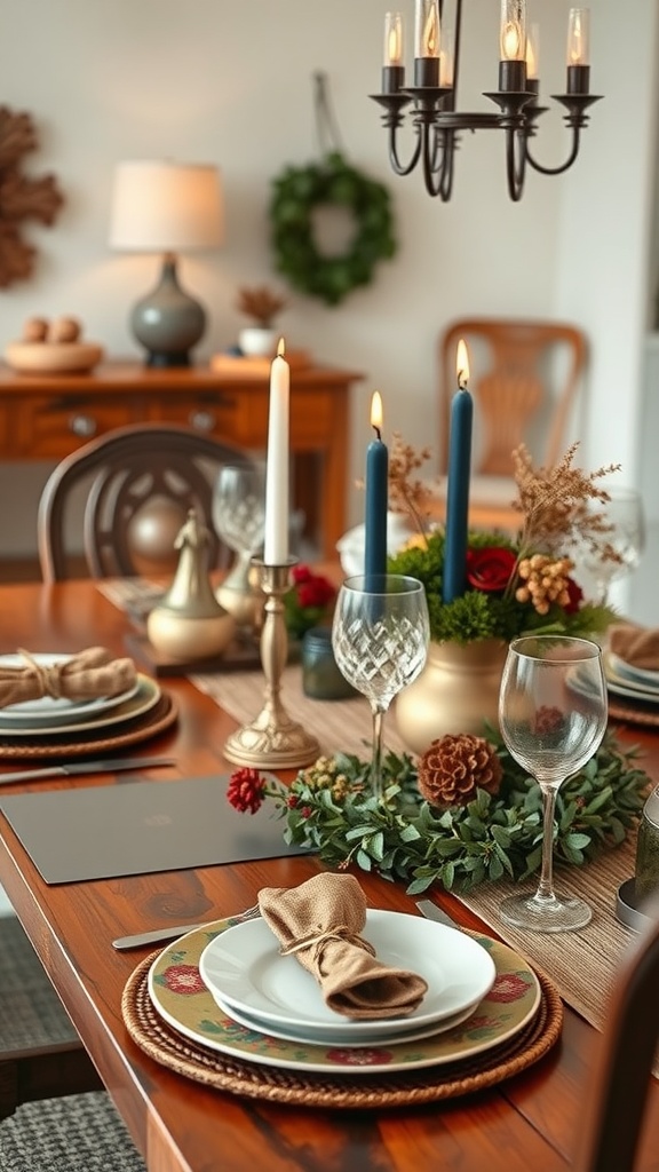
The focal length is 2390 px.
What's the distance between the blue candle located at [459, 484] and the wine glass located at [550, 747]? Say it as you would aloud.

Thirty-nine centimetres

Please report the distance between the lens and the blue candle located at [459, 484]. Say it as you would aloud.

Two hundred thirty-one centimetres

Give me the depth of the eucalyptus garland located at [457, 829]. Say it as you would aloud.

Two hundred thirteen centimetres

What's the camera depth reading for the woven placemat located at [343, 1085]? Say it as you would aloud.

One hundred seventy-four centimetres

